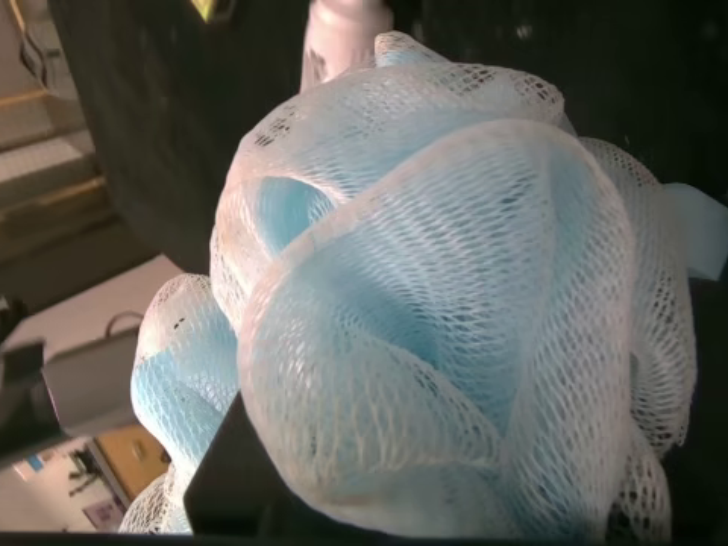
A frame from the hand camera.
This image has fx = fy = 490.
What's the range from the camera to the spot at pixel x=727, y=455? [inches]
I'd say 8.4 inches.
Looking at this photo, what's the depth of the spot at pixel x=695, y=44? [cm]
It's roughly 15.9 centimetres from the lens.
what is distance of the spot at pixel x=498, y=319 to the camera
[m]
Depth: 0.073 metres.
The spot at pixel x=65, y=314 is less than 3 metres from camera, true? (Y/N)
Y
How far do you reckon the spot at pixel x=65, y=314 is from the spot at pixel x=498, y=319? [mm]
Estimated: 2304 millimetres.
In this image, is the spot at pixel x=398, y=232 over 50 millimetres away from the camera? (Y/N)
Y
